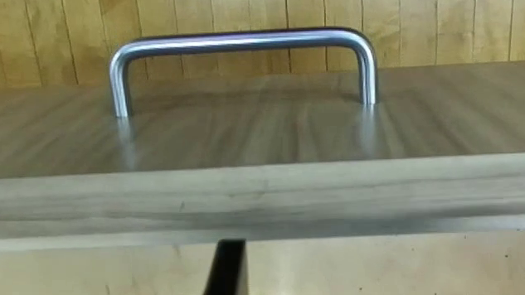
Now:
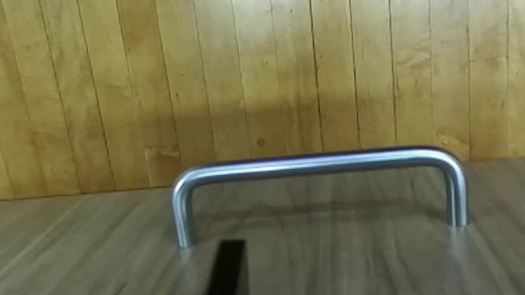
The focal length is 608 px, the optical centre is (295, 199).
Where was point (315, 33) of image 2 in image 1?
[288, 1]
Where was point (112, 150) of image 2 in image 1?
hidden
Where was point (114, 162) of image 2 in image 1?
hidden
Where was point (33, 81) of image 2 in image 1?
[9, 39]
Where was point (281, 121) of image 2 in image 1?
hidden
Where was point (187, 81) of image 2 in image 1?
hidden
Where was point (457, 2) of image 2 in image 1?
out of view
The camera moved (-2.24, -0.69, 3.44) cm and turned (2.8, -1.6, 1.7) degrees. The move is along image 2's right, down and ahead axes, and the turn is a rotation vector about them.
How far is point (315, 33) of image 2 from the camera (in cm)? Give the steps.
Match in image 1: (288, 1)
Lens distortion: small
With the camera's turn undone = (288, 1) rotated by (-2.8, 1.6, -1.7) degrees = (300, 33)
Parallax in x = 300 − 315 = -15 px
Pixels from centre = 300 − 295 = 5 px
Depth = (focal length × move right − pixels from centre × move ahead) / parallax = (608 × (-2.24) − 5 × 3.44) / (-15) = (-1361.92 − 17.2) / (-15) = -1379.12 / (-15) = 91.9 cm
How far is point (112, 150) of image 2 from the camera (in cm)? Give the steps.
Match in image 1: hidden, so can't triangulate
Depth ≈ 100.6 cm
